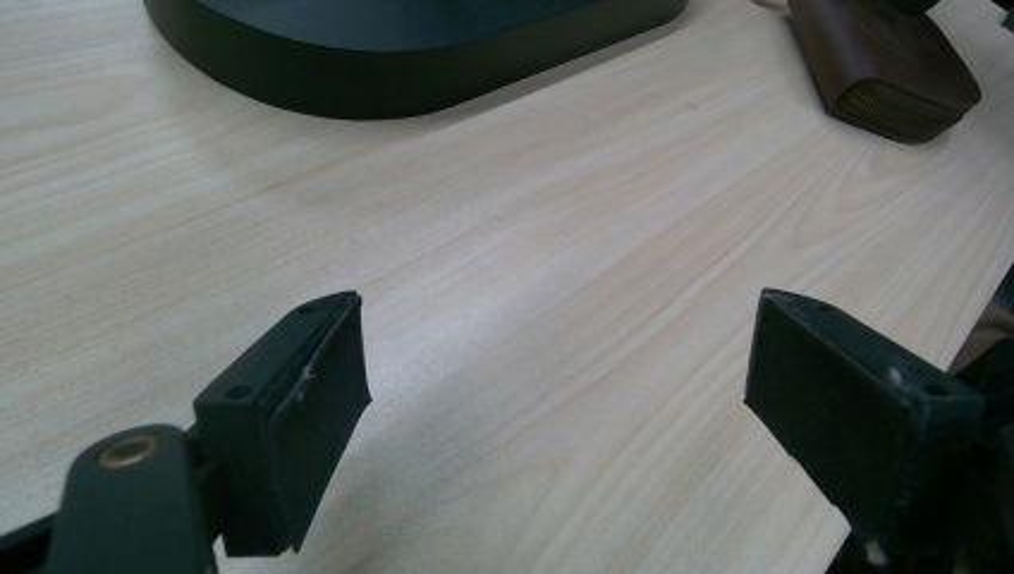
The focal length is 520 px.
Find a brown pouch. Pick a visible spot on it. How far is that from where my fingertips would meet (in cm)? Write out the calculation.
Where the fingertips would meet: at (554, 316), depth ~ 11.2 cm
Brown pouch: at (888, 70), depth ~ 25.0 cm
Ahead = object depth - fingertip depth = 25.0 - 11.2 = 13.8 cm
Right of the fingertips ~ 17.6 cm
Down from the fingertips ~ -11.2 cm
Straight-line distance = sqrt(ahead**2 + right**2 + down**2) = sqrt(13.8**2 + 17.6**2 + (-11.2)**2) = 25.0 cm
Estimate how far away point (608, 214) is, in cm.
19.3
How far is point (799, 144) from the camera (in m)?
0.248
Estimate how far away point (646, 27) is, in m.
0.264
